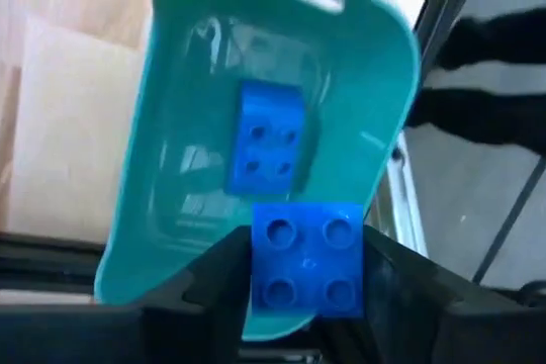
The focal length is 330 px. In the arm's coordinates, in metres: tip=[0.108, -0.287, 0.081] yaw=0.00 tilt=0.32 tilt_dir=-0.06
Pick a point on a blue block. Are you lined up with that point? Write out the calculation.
Blue block: pixel (307, 261)
Going straight down, the gripper lands at: (306, 242)
Offset right in the image ≈ -0.007 m
Offset up in the image ≈ 0.006 m (measured parallel to the ground, though from here the point appears below the landing spot)
Image right, in the arm's axes = (cos(yaw), sin(yaw)) = (cos(0.00), sin(0.00)) = (1.000, 0.000)
Image up, in the arm's axes = (-sin(yaw), cos(yaw)) = (0.000, 1.000)
Move = offset right × image right + offset up × image up = -0.007 × (1.000, 0.000) + 0.006 × (0.000, 1.000) = (-0.007, 0.006) m
New position = tip + move = (0.108, -0.287) + (-0.007, 0.006) = (0.101, -0.281) m
Length of the move = √((-0.007)² + 0.006²) = 0.009 m
Lined up (within 0.02 m)? 0.009 < 0.02, so yes
